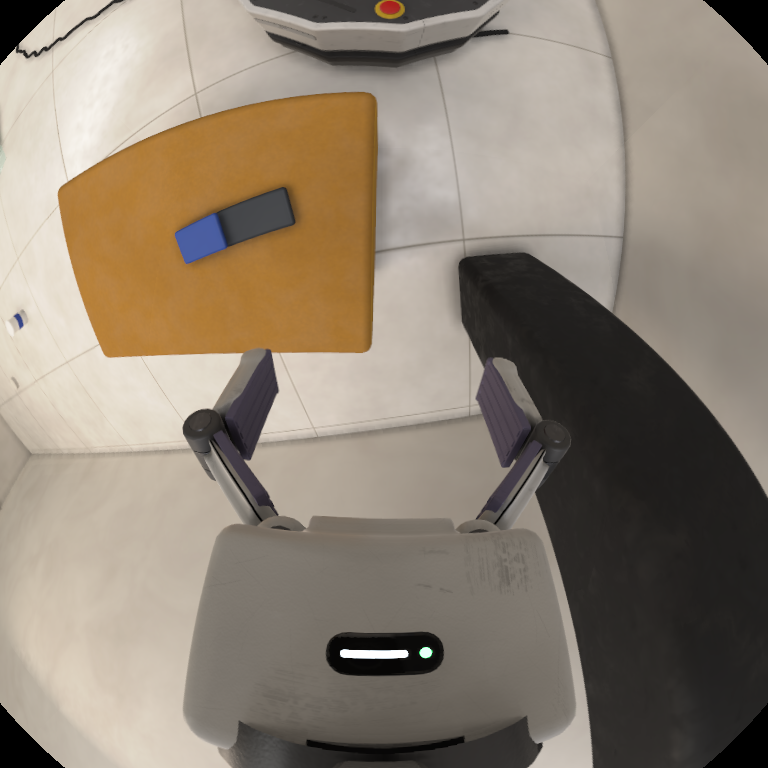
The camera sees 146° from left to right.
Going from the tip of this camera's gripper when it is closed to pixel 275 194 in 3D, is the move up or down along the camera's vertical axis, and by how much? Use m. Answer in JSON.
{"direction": "up", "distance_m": 0.212}

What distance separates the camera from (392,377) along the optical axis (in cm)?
99.0

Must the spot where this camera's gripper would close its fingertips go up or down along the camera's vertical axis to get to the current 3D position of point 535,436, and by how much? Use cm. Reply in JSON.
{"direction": "down", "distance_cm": 2.3}

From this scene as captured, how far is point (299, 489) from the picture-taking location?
0.980m

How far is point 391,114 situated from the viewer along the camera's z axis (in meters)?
0.505

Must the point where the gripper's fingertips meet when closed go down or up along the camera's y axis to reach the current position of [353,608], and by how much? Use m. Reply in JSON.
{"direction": "down", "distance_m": 0.043}

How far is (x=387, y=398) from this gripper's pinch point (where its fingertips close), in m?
0.913

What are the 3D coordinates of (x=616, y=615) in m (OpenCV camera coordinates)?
(0.215, 0.214, 0.158)

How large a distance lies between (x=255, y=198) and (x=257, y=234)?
4.6 centimetres

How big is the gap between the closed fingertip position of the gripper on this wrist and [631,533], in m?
0.249

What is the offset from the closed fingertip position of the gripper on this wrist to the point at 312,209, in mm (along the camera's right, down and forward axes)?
(-82, -200, 169)

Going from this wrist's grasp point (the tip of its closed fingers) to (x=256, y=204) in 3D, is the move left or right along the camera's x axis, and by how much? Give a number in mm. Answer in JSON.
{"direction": "left", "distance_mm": 147}

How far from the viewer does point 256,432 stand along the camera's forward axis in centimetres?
11.2

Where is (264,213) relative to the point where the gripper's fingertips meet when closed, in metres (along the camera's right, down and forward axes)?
(-0.138, -0.195, 0.159)

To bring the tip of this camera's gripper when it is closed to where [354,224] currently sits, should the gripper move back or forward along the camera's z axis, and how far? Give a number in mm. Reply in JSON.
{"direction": "forward", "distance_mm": 184}

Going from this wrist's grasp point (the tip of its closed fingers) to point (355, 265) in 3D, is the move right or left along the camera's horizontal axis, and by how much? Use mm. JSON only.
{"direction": "left", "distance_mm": 33}

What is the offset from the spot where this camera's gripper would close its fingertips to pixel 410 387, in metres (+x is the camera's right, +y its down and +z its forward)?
(0.092, 0.017, 0.882)

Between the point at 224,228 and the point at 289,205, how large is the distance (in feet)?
0.292

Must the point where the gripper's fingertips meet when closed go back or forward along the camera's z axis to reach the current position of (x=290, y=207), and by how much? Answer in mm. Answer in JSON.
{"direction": "forward", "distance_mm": 159}

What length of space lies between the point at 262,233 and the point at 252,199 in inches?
1.78
